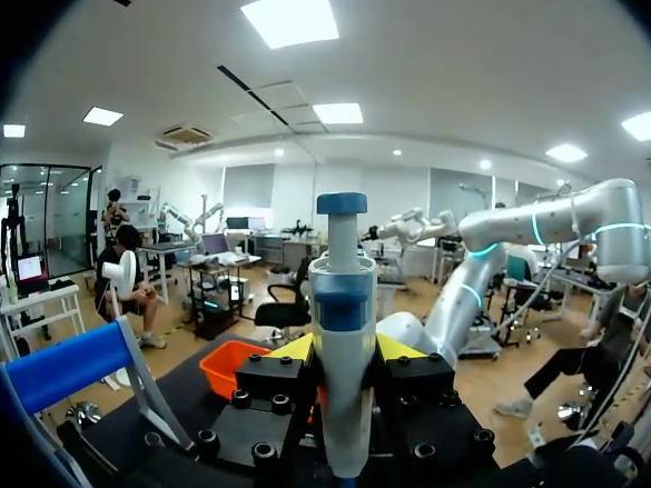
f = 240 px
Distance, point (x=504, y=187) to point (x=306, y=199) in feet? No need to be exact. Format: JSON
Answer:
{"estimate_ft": 16}
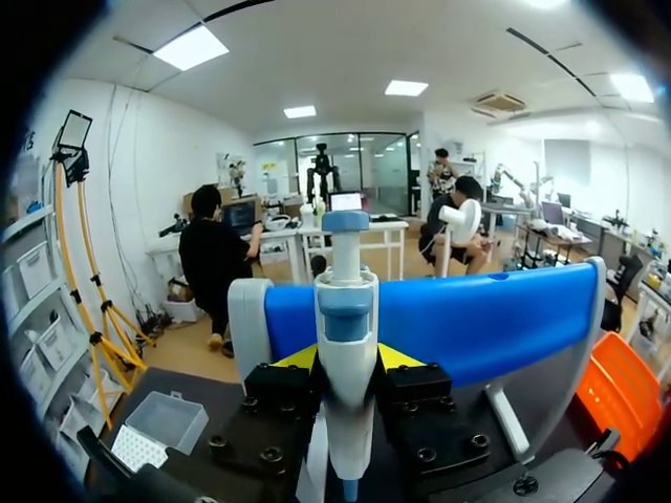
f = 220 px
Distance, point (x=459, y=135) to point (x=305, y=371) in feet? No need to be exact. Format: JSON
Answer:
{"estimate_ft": 17}
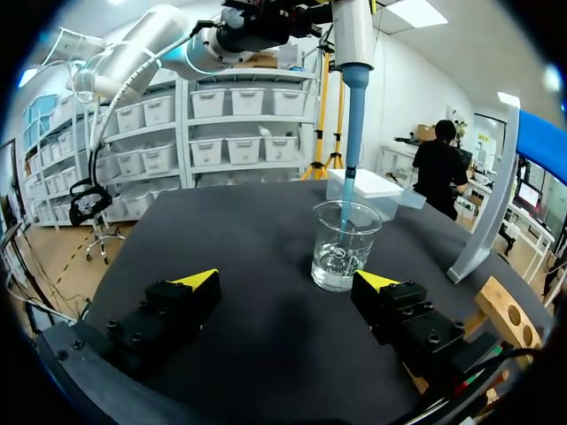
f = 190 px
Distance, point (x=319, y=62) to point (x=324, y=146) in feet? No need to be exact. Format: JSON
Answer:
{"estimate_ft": 3}
